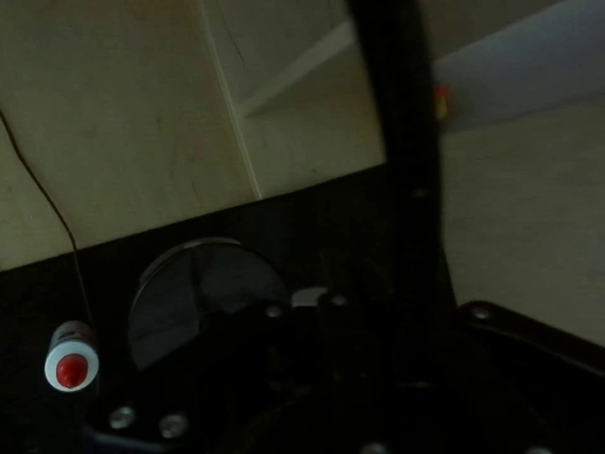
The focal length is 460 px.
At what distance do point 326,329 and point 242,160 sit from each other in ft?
1.44

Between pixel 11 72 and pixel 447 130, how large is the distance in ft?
1.56

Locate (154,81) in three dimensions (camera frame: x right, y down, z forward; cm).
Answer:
(-16.0, -15.7, 48.8)

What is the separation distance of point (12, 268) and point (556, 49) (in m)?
0.52

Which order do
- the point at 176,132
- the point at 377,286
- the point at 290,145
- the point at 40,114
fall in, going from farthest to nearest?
the point at 290,145, the point at 176,132, the point at 40,114, the point at 377,286

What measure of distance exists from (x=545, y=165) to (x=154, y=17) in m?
0.44

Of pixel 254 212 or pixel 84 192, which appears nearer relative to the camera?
pixel 84 192

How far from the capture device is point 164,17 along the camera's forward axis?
493mm

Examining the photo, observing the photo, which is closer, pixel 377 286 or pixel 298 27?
pixel 377 286

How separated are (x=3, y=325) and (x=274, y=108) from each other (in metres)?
0.36

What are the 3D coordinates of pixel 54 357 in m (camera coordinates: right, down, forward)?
(-0.198, 0.105, 0.354)

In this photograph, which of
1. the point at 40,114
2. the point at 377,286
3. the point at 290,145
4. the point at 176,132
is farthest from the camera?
the point at 290,145

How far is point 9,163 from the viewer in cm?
42.8

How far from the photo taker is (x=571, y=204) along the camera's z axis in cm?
47.9

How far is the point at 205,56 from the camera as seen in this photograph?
512mm

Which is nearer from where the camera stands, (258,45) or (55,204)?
(55,204)

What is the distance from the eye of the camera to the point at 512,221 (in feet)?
1.78

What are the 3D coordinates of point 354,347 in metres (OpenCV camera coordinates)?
(0.011, 0.026, 0.100)

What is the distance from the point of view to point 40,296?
439mm

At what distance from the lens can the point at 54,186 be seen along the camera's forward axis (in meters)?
0.45

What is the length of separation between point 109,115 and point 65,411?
30.6cm

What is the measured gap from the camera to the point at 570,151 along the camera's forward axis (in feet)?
1.52

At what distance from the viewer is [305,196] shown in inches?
22.35
